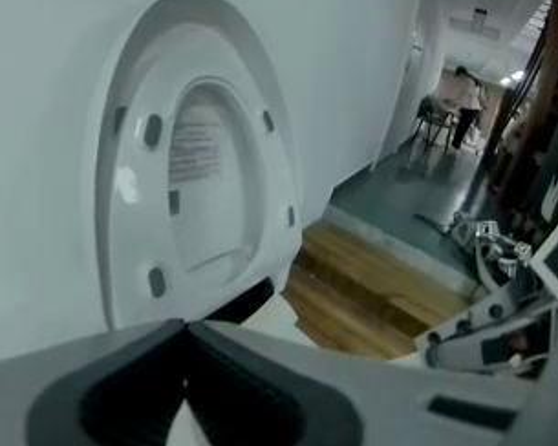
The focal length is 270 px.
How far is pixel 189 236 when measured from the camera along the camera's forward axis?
1.445 feet

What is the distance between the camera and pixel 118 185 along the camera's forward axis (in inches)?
9.93

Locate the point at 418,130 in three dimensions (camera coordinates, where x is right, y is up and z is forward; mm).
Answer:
(2236, 1363, 4254)

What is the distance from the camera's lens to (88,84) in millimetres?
277

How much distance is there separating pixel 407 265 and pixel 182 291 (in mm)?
1297

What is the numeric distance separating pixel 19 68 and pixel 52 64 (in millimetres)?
42

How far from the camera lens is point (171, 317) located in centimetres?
33.3

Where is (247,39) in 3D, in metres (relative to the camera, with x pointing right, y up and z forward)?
(-0.035, 0.299, 0.395)

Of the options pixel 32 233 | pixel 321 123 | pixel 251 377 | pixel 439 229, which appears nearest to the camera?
pixel 251 377

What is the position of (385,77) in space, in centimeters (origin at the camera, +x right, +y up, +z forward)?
(66.8, 82.5, 154.5)

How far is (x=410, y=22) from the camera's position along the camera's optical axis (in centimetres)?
166.8

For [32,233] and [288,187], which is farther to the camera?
[288,187]

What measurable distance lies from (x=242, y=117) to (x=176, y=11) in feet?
0.622

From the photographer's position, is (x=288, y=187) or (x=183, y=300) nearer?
(x=183, y=300)

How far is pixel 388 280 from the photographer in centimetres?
127.1

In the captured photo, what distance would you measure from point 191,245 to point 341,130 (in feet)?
3.270

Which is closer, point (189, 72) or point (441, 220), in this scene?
point (189, 72)

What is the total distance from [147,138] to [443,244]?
1.640m

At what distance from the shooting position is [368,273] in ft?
4.223

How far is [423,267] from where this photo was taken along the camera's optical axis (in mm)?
1394

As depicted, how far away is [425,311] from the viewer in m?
1.159

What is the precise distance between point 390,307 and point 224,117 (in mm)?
1061

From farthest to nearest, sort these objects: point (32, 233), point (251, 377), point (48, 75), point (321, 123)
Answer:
point (321, 123)
point (32, 233)
point (48, 75)
point (251, 377)
